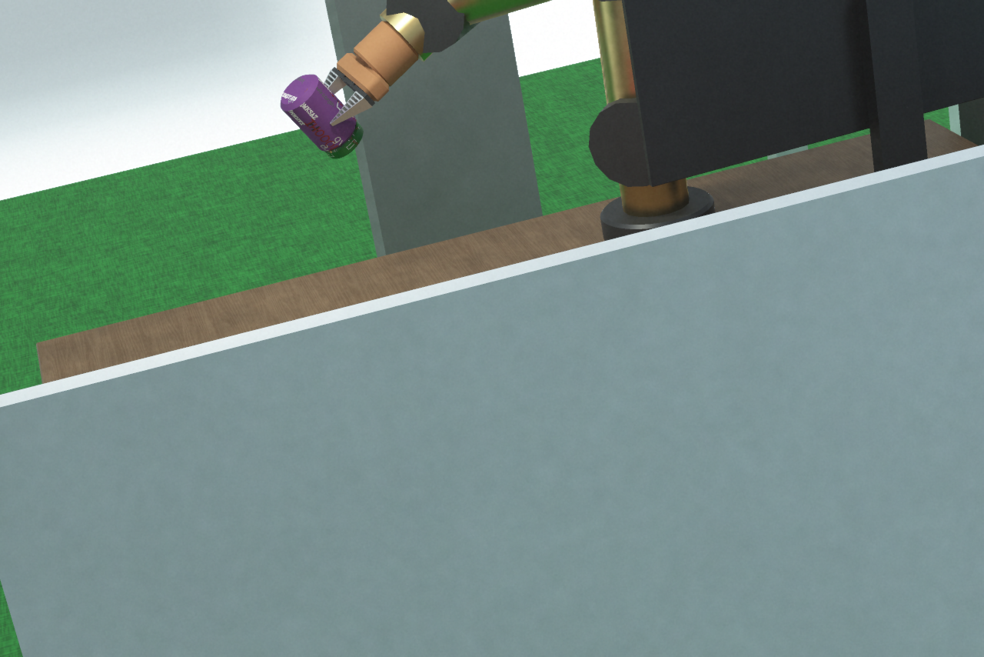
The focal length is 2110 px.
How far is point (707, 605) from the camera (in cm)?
140.6
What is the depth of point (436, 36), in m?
2.594
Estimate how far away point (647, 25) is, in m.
2.243
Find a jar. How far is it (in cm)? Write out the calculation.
Pixel: (317, 115)
Edges: (290, 83), (353, 149)
Size in the image = sqrt((353 - 290)**2 + (149 - 83)**2) = 91 px
Real size ~ 11.3 cm
Distance = focal length * real size / size in the image = 2110 * 11.3 / 91 = 262.0 cm
